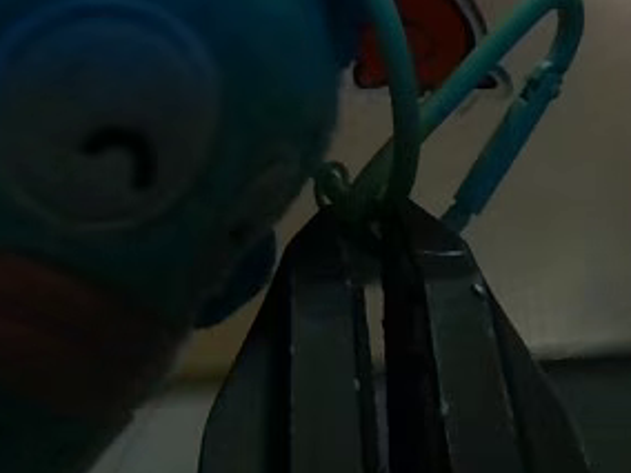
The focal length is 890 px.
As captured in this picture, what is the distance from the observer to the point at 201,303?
99mm

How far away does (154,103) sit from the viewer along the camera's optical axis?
8.6 centimetres

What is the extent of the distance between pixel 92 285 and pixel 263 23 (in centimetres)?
3.2

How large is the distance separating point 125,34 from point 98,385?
3.7 cm

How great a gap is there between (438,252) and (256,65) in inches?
1.08

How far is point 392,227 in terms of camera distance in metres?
0.104

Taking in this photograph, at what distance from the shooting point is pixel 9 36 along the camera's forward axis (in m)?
0.083

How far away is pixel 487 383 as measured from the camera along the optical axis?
0.261 feet

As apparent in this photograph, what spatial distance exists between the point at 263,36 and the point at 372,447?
0.132ft

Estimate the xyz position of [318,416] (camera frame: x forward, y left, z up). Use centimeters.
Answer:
(7.8, 0.0, -1.5)

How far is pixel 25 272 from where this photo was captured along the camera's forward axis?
0.092m

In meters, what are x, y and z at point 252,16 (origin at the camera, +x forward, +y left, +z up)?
(0.088, 0.006, 0.022)

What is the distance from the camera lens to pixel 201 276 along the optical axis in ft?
0.313

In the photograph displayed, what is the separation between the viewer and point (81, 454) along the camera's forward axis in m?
0.102

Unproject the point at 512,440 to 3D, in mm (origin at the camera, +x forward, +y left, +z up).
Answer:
(75, -16, -16)

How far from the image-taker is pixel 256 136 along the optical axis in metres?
0.091

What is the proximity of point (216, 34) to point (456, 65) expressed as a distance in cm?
4.9
